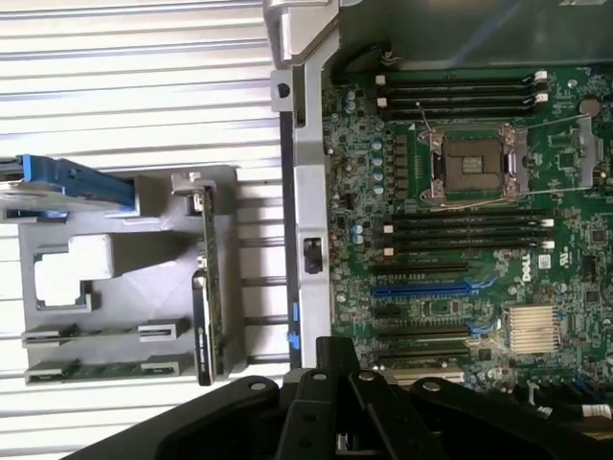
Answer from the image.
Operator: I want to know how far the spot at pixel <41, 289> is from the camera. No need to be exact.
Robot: 14 inches
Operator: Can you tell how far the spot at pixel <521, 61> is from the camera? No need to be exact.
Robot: 14 inches
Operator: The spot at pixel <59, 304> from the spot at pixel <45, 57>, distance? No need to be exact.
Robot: 10 inches
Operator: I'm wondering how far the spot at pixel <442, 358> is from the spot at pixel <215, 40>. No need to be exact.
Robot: 15 inches
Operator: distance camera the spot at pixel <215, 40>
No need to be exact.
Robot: 15 inches
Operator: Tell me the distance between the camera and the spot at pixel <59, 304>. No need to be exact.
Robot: 14 inches
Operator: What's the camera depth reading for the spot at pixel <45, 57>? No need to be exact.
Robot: 15 inches
